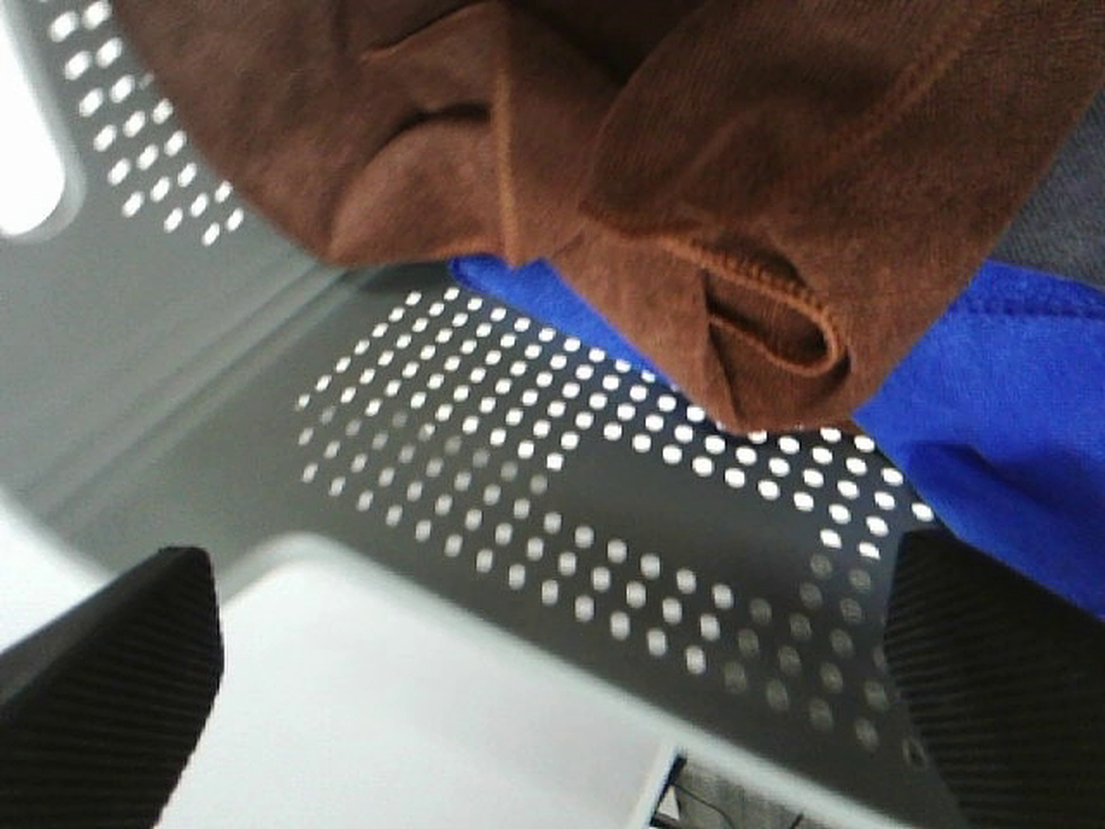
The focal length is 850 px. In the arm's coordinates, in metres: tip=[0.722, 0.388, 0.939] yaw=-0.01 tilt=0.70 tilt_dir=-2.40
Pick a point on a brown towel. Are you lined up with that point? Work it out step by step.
Brown towel: pixel (691, 154)
Spot straight below the gripper: (825, 198)
Error right in the image: about -0.024 m
Error up in the image: about 0.014 m
Image right, in the arm's axes = (cos(yaw), sin(yaw)) = (cos(-0.01), sin(-0.01)) = (1.000, -0.010)
Image up, in the arm's axes = (-sin(yaw), cos(yaw)) = (0.010, 1.000)
Move = error right * image right + error up * image up = -0.024 * (1.000, -0.010) + 0.014 * (0.010, 1.000) = (-0.024, 0.014) m
Goal = tip + move = (0.722, 0.388) + (-0.024, 0.014) = (0.698, 0.402) m
Length of the move = sqrt((-0.024)^2 + 0.014^2) = 0.028 m
Lined up (within 0.02 m)? 0.028 >= 0.02, so no
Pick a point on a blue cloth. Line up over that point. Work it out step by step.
Blue cloth: pixel (1019, 430)
Spot straight below the gripper: (825, 198)
Error right in the image: about 0.063 m
Error up in the image: about -0.059 m
Image right, in the arm's axes = (cos(yaw), sin(yaw)) = (cos(-0.01), sin(-0.01)) = (1.000, -0.010)
Image up, in the arm's axes = (-sin(yaw), cos(yaw)) = (0.010, 1.000)
Move = error right * image right + error up * image up = 0.063 * (1.000, -0.010) + (-0.059) * (0.010, 1.000) = (0.062, -0.060) m
Goal = tip + move = (0.722, 0.388) + (0.062, -0.060) = (0.784, 0.328) m
Length of the move = sqrt(0.062^2 + (-0.060)^2) = 0.086 m
Lined up before the move (within 0.02 m)? 0.086 >= 0.02, so no
